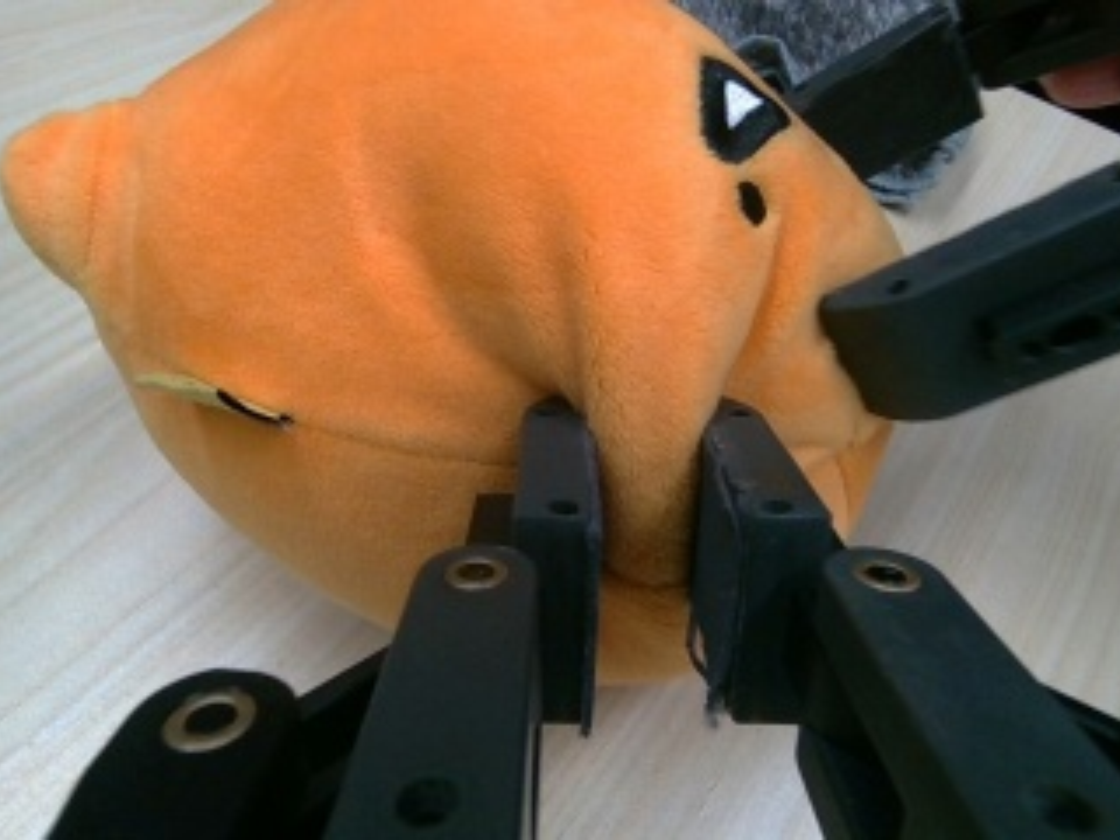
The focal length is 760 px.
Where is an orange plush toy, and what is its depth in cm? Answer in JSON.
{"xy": [432, 215], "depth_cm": 10.6}
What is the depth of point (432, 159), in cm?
10.4
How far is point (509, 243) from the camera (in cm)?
9.9
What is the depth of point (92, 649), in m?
0.144
